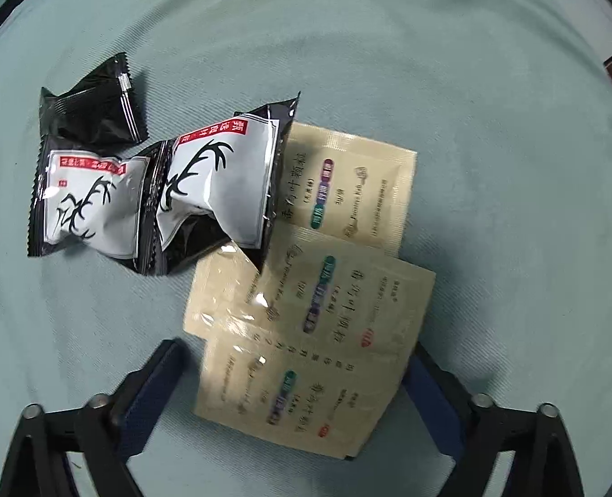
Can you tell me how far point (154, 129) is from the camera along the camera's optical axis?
0.298ft

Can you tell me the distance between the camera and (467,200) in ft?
0.296

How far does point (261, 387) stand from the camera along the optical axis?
0.080 meters

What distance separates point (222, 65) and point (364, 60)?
0.058 meters

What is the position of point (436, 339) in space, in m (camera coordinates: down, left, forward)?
(0.032, -0.047, 0.087)

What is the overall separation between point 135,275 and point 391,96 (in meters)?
0.117

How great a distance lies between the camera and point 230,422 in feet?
0.261

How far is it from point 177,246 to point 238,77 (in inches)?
2.73

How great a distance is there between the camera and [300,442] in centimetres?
7.9

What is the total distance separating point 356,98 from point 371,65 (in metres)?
0.020

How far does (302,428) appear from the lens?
7.9 centimetres

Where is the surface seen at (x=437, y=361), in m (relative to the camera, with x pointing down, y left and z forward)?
(0.040, -0.048, 0.087)

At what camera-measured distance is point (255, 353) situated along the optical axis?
0.264 ft

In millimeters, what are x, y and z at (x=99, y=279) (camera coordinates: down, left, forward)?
(11, 81, 87)

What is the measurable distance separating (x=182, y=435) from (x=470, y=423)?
10.2 cm

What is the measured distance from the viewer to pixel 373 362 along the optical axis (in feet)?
0.265

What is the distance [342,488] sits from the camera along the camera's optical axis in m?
0.083

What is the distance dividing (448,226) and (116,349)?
0.438 feet
